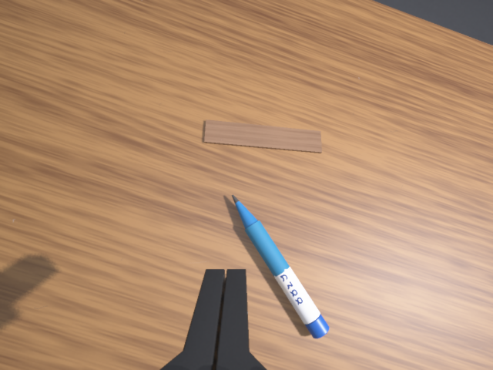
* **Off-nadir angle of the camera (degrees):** 19
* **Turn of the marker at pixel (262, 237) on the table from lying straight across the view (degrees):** 57
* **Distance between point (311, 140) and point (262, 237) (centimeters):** 12
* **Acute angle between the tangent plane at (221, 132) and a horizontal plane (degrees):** 0
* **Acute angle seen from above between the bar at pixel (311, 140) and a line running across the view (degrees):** 1
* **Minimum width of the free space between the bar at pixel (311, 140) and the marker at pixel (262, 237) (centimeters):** 6
